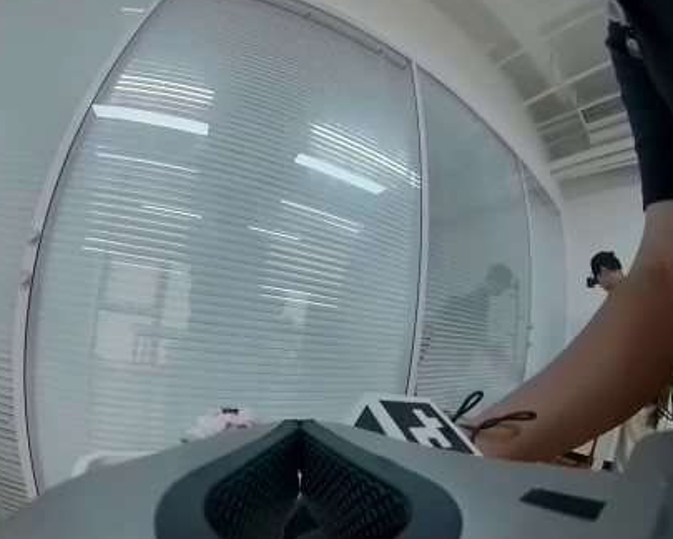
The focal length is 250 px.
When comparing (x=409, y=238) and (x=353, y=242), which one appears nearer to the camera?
(x=353, y=242)

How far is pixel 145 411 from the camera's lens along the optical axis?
0.42m

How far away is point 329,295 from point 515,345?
1205 millimetres

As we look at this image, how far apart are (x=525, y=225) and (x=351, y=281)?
141.6 centimetres

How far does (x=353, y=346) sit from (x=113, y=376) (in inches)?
24.81

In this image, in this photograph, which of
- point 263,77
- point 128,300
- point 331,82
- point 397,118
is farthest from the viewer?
point 397,118

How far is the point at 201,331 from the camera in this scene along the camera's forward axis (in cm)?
51.6

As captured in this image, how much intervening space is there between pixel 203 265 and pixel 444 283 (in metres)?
0.83

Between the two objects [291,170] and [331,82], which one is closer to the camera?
[291,170]

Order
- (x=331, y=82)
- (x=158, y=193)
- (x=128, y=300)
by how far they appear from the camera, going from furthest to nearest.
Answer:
(x=331, y=82)
(x=158, y=193)
(x=128, y=300)

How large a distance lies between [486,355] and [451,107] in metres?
1.24

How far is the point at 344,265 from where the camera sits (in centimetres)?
73.1

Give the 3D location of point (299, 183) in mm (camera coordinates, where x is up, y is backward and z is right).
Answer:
(243, -692, -99)

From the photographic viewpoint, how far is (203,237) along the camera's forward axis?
54.5 cm

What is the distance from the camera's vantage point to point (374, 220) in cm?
80.5

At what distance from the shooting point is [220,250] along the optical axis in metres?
0.56

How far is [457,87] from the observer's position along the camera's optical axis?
1.28m

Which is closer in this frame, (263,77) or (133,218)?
(133,218)

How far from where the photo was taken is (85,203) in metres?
0.40

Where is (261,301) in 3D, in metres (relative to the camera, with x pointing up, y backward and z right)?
(-0.079, -0.598, -0.185)

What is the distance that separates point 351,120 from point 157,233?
2.340 ft

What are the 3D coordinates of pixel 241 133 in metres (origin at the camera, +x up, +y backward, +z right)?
(0.379, -0.624, -0.248)

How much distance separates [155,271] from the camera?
479 millimetres
